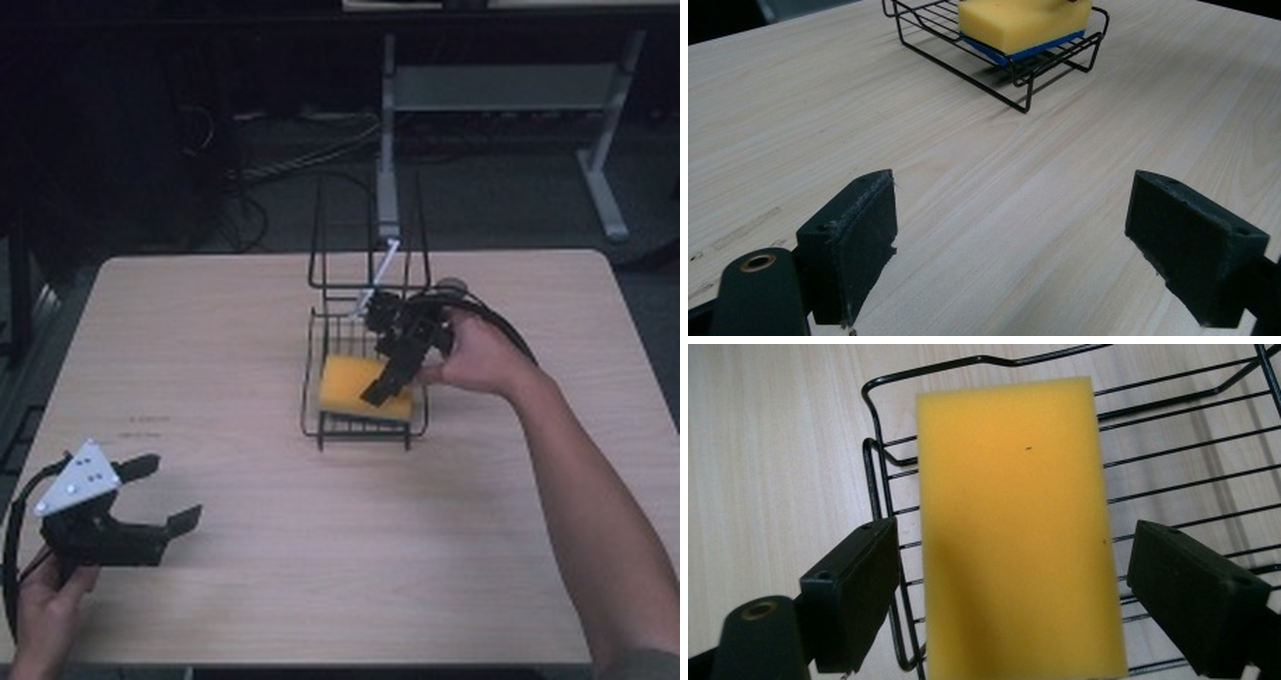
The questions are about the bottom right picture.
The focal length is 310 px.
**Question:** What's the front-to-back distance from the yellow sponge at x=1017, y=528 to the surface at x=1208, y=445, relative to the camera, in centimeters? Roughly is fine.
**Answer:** Approximately 7 centimeters

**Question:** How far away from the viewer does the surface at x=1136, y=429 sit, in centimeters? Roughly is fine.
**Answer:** Approximately 18 centimeters

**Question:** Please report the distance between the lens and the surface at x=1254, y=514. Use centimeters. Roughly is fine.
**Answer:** Approximately 17 centimeters

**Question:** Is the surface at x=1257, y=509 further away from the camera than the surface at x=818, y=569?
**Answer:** Yes

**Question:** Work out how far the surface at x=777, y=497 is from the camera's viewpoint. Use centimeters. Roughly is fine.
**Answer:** Approximately 19 centimeters

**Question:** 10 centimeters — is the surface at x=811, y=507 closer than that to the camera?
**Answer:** No

